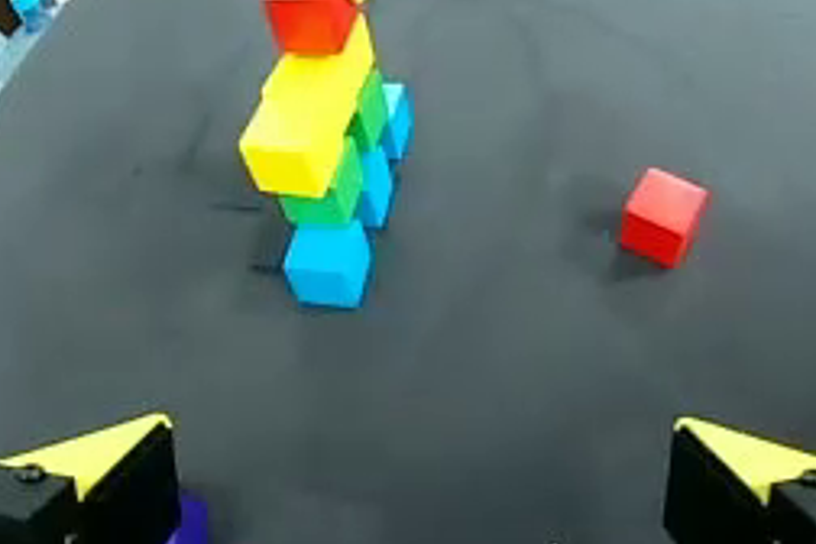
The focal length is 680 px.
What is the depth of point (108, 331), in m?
0.325
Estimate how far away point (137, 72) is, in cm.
46.5
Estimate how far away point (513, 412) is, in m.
0.275
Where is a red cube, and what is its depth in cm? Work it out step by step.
Location: (665, 212)
Edges: (644, 254), (677, 180)
Size in pixels = sqrt((677 - 644)**2 + (254 - 180)**2) = 81 px
True size ~ 3.8 cm
Distance = focal length * true size / size in pixels = 680 * 3.8 / 81 = 31.9 cm
